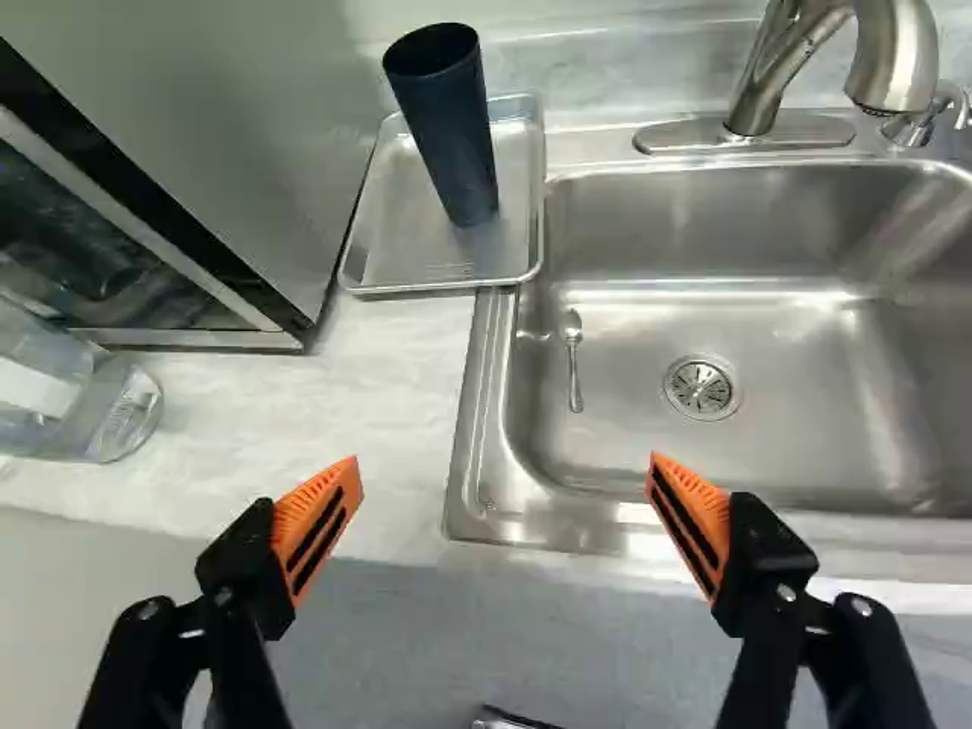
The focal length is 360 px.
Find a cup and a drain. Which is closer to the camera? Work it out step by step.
Cup: pixel (445, 137), depth ≈ 34.4 cm
Drain: pixel (703, 386), depth ≈ 55.0 cm
Comparison: 34.4 < 55.0
Closer: cup
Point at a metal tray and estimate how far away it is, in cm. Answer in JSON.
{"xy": [520, 228], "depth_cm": 42.2}
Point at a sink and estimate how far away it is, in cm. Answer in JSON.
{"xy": [495, 515], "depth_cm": 32.0}
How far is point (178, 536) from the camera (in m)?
0.36
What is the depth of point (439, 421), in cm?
36.2
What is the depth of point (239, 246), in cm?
28.4
